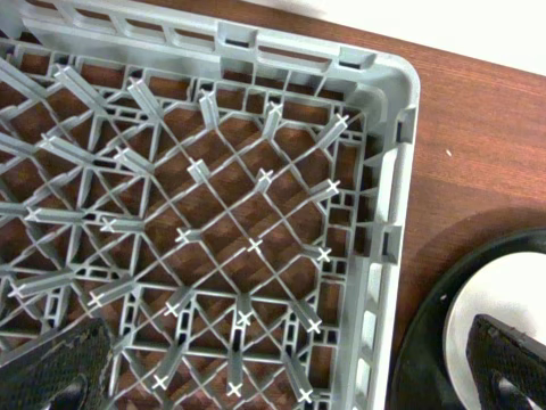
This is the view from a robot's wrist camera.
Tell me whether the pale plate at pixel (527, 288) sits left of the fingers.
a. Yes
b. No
b
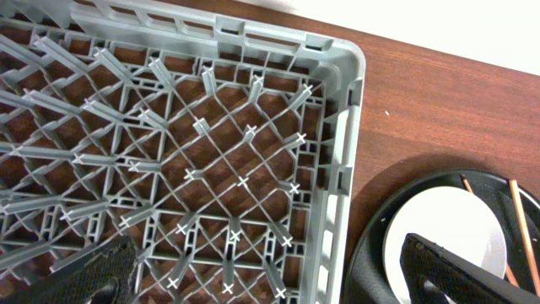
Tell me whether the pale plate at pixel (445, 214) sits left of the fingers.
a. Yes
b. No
b
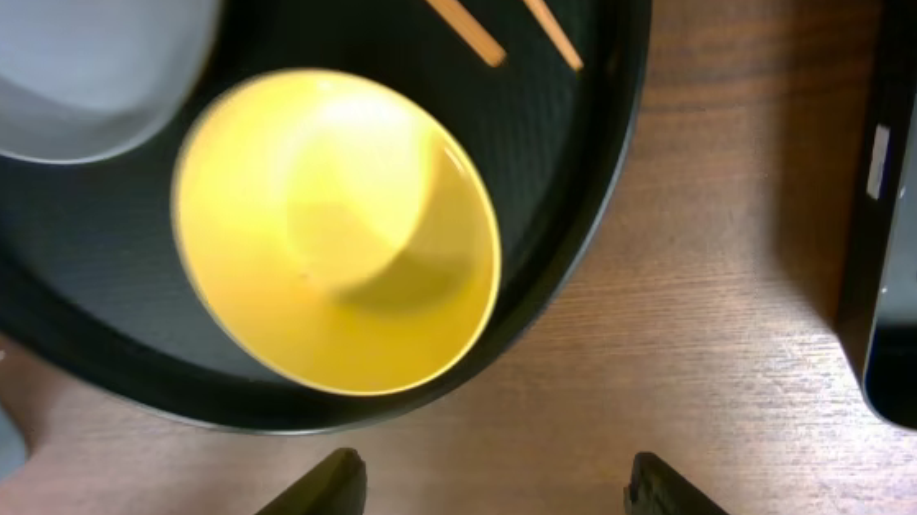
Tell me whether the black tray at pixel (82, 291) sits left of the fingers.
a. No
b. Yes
b
